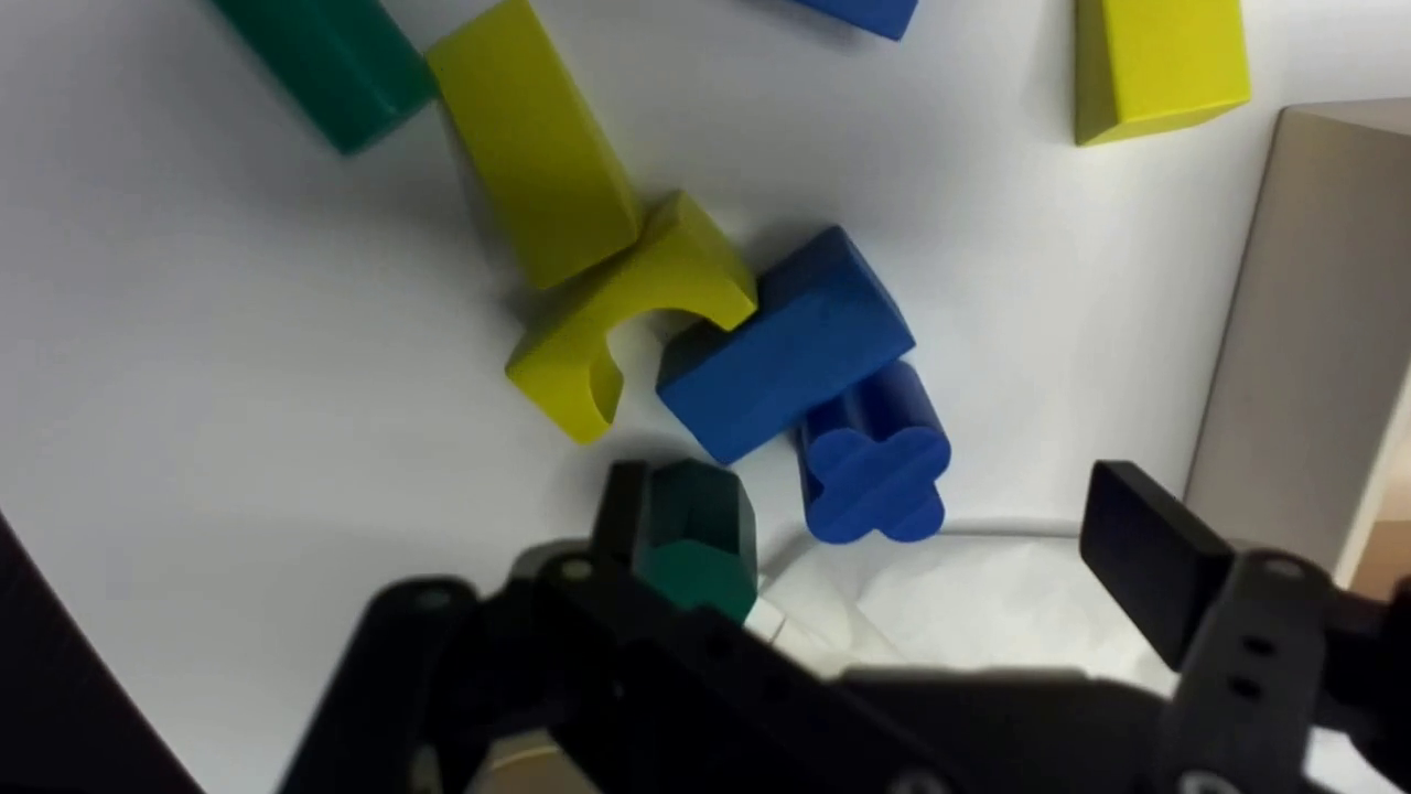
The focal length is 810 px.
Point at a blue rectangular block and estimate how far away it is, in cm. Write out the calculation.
Position in the image: (787, 347)
Edge pixels: (680, 420), (879, 281)
Size in pixels = sqrt((879 - 680)^2 + (420 - 281)^2) = 243 px
Real size: about 5.7 cm
Distance = focal length * real size / size in pixels = 810 * 5.7 / 243 = 19.0 cm
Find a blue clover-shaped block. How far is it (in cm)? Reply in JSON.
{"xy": [878, 485], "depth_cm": 18.7}
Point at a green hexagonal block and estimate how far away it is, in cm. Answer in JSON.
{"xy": [706, 540], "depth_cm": 20.4}
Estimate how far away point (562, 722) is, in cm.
11.6
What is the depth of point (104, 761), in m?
0.310
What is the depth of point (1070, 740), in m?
0.086
